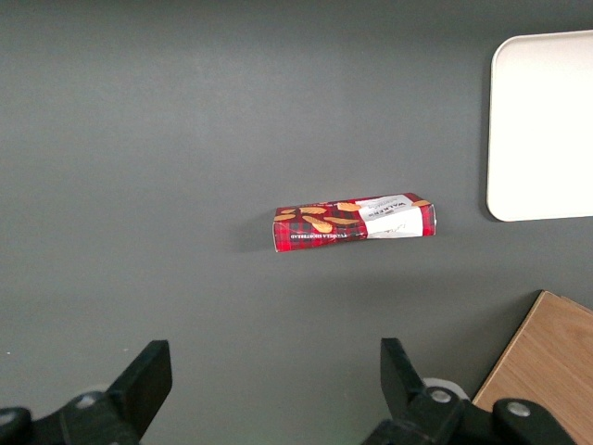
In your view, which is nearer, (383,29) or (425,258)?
(383,29)

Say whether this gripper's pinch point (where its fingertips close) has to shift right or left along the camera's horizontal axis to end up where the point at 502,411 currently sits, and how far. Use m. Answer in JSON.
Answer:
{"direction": "right", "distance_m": 0.066}

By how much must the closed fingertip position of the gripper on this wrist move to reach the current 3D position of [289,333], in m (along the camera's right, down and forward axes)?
(-0.004, 0.127, 0.444)

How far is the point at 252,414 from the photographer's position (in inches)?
25.24

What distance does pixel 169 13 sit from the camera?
1.668ft

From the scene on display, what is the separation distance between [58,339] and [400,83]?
0.699 m

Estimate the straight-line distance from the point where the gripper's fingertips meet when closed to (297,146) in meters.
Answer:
0.419

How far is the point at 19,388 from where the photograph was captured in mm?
636

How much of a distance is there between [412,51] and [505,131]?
0.597ft

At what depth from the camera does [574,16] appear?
19.79 inches

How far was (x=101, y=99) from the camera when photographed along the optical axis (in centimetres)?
53.3

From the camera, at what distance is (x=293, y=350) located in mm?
614

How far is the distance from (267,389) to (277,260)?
23.8 cm

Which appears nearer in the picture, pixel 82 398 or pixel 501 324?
pixel 82 398

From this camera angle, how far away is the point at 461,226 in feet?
1.857

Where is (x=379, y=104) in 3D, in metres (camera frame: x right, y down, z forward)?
(0.118, -0.182, 0.530)

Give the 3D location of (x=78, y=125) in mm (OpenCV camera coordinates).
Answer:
(-335, -154, 541)

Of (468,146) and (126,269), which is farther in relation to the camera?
(126,269)

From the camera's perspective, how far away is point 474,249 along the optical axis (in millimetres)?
574

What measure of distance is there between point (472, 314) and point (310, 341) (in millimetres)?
273

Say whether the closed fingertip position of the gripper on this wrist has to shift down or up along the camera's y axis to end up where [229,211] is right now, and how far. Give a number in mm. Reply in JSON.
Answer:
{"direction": "up", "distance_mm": 77}

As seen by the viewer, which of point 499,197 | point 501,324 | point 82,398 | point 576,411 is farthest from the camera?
point 501,324

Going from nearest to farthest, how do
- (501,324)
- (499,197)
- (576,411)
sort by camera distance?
1. (576,411)
2. (499,197)
3. (501,324)

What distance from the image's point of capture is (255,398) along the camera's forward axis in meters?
0.634

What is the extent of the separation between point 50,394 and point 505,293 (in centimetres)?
80.7

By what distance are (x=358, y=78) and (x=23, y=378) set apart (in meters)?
0.757

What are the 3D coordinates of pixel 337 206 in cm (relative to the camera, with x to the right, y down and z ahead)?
(5.8, -3.2, 54.1)
